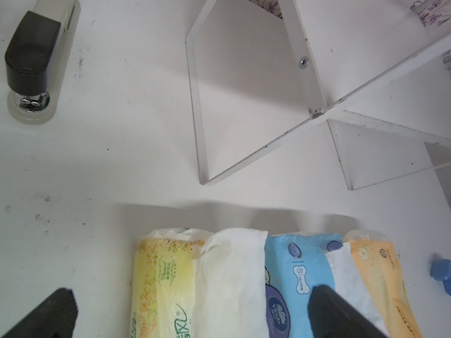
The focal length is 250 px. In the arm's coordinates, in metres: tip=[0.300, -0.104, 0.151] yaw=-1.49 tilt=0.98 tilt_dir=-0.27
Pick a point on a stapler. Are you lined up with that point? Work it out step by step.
Stapler: pixel (37, 55)
Spot straight below the gripper: (118, 287)
Offset right in the image ~ -0.092 m
Offset up in the image ~ 0.153 m
Image right, in the arm's axes = (cos(yaw), sin(yaw)) = (cos(-1.49), sin(-1.49)) = (0.081, -0.997)
Image up, in the arm's axes = (-sin(yaw), cos(yaw)) = (0.997, 0.081)
Move = offset right * image right + offset up * image up = -0.092 * (0.081, -0.997) + 0.153 * (0.997, 0.081) = (0.145, 0.104) m
Goal = tip + move = (0.300, -0.104) + (0.145, 0.104) = (0.445, 0.000) m
Length of the move = sqrt(0.145**2 + 0.104**2) = 0.178 m
Lined up (within 0.02 m)? 0.178 >= 0.02, so no
